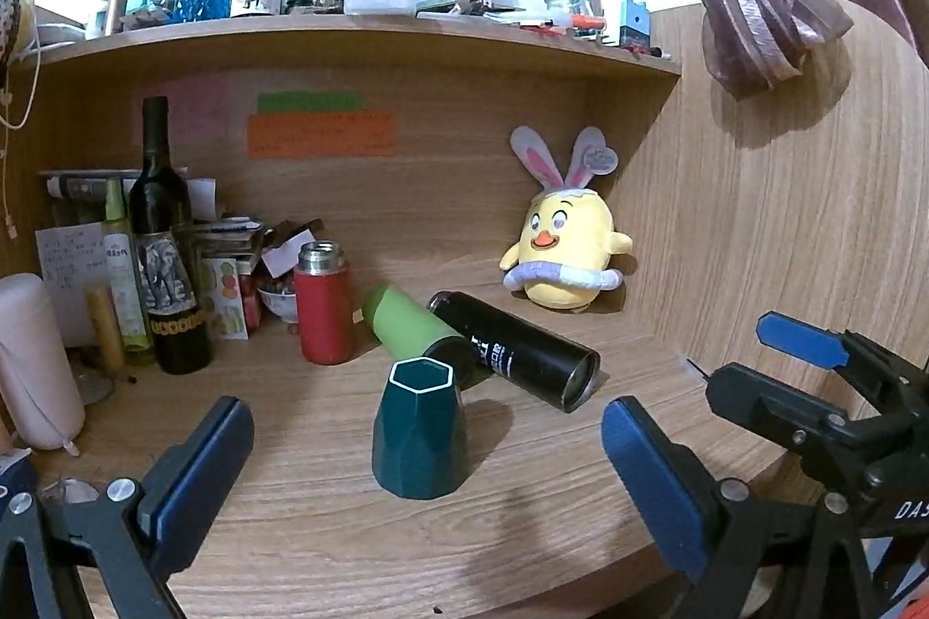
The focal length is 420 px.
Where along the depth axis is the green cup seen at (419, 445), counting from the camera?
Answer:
roughly 0.261 m
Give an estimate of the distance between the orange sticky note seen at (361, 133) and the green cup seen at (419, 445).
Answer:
roughly 0.434 m
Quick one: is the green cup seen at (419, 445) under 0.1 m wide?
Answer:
yes
